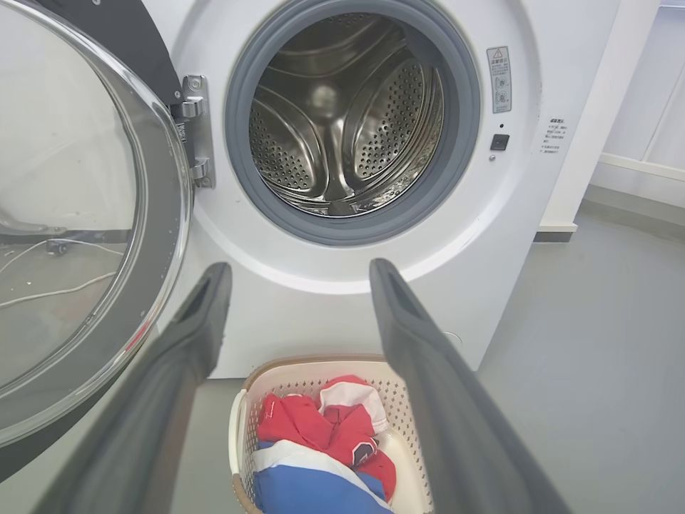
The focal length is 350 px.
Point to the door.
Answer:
[6,236]

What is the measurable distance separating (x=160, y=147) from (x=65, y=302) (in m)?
0.16

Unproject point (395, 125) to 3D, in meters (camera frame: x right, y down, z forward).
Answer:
(0.116, -0.291, 0.766)

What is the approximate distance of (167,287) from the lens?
0.32 metres

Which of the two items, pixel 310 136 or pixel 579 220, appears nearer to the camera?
pixel 310 136

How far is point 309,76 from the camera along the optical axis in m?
0.75

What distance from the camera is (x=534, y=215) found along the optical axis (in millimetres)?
544

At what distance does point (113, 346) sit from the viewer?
302mm

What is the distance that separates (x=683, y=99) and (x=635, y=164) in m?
0.29

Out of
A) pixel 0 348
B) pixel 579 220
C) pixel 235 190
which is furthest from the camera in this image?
pixel 579 220

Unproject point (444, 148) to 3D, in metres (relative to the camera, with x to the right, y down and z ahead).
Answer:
(0.148, -0.157, 0.511)

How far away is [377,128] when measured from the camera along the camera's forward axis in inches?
31.85

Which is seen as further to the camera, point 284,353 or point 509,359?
point 509,359

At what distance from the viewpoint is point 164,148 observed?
262 millimetres

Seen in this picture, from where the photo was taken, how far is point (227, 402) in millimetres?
638

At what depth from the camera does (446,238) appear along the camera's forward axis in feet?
1.85

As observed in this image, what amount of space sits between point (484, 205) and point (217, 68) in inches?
16.50

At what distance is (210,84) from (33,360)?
0.34 metres
